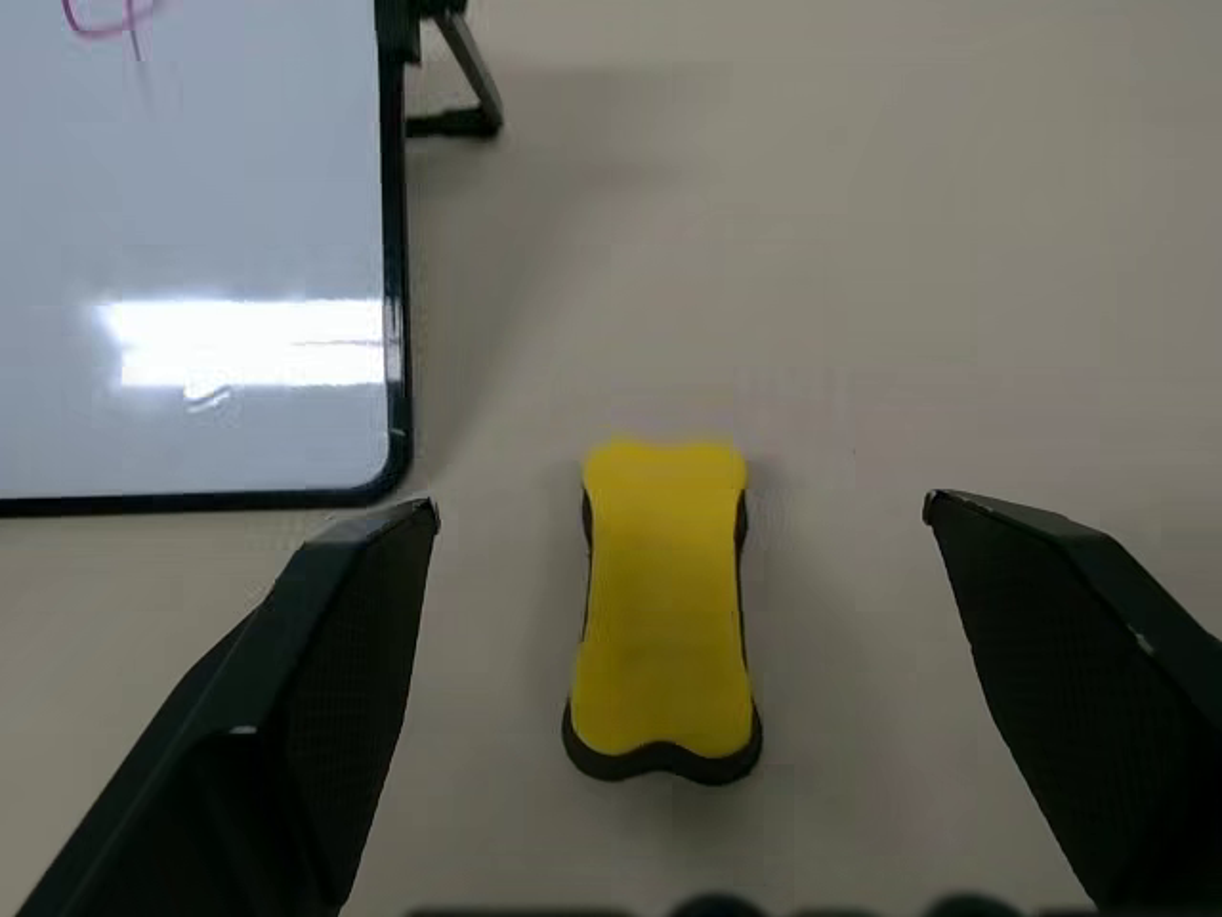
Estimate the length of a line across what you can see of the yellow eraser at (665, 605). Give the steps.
Physical size ≈ 6.9 cm
Opposite edges: (661, 768), (669, 445)
Size in the image = √((669 − 661)² + (768 − 445)²) = 323 px
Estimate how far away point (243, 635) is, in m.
0.065
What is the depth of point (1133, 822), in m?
0.065
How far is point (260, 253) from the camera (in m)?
0.185
